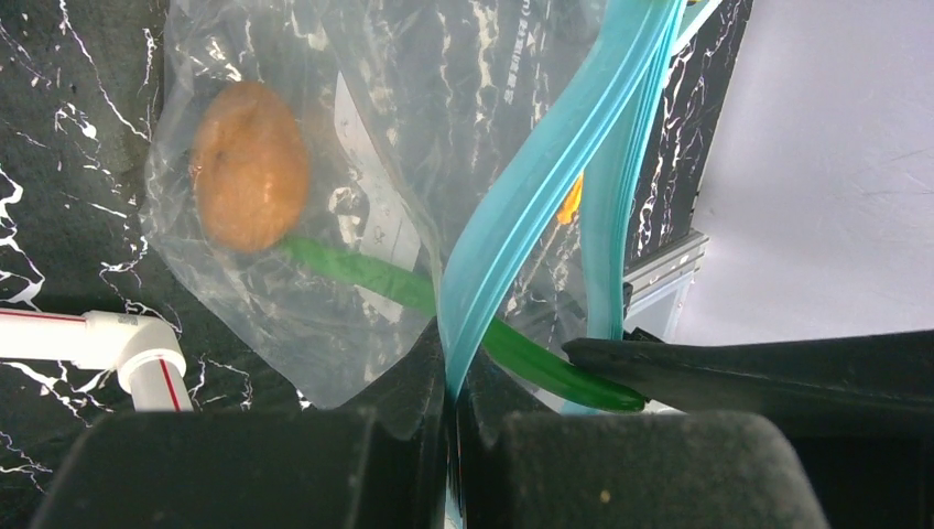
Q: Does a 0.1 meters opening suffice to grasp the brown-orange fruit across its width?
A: Yes
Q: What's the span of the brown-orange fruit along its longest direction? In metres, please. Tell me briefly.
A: Measured along its longest side, the brown-orange fruit is about 0.106 meters.
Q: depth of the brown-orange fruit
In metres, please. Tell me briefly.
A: The distance between the lens and the brown-orange fruit is 0.281 meters.
